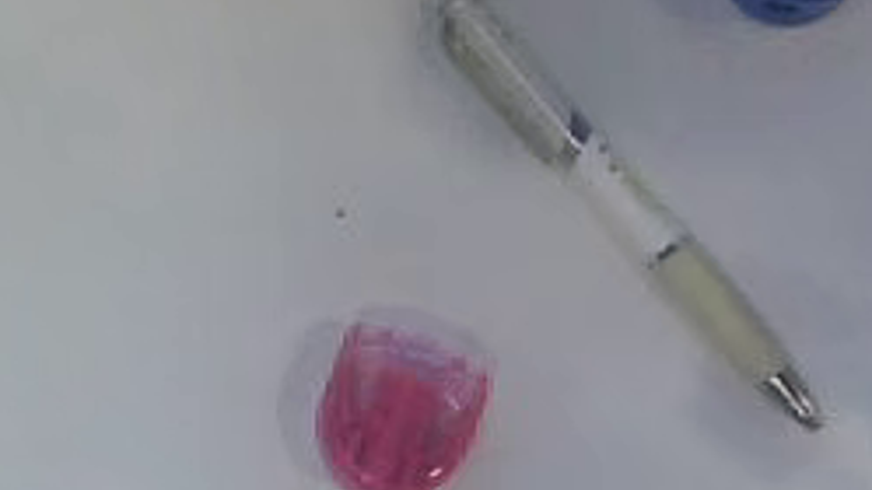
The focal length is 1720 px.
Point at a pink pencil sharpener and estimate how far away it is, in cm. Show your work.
Pixel: (407, 393)
Opposite edges: (326, 386), (475, 436)
Size in pixels = sqrt((475 - 326)**2 + (436 - 386)**2) = 157 px
Real size ~ 3.7 cm
Depth = focal length * real size / size in pixels = 1720 * 3.7 / 157 = 40.5 cm
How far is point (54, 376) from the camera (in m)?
0.426
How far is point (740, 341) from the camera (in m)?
0.419
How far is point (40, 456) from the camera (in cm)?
42.2
